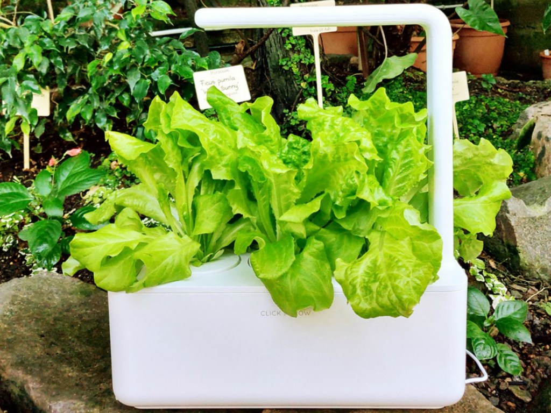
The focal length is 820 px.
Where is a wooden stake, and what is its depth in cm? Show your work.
Position in the image: (318, 69)
Opposite edges: (315, 33), (322, 108)
Apparent size = √((322 − 315)² + (108 − 33)²) = 75 px
Physical size ≈ 8.5 cm
Distance = focal length × physical size ÷ apparent size = 820 × 8.5 ÷ 75 = 92.9 cm
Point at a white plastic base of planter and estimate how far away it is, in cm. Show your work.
Position in the image: (282, 349)
Opposite edges: (111, 341), (464, 354)
Apparent size = √((464 − 111)² + (354 − 341)²) = 353 px
Physical size ≈ 28.4 cm
Distance = focal length × physical size ÷ apparent size = 820 × 28.4 ÷ 353 = 66.0 cm
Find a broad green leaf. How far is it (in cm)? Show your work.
Position in the image: (384, 277)
Opposite edges: (343, 291), (429, 263)
Apparent size = √((429 − 343)² + (291 − 263)²) = 90 px
Physical size ≈ 6.8 cm
Distance = focal length × physical size ÷ apparent size = 820 × 6.8 ÷ 90 = 62.0 cm
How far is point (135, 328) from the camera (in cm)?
66.1
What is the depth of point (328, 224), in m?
0.686
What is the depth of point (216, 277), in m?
0.668
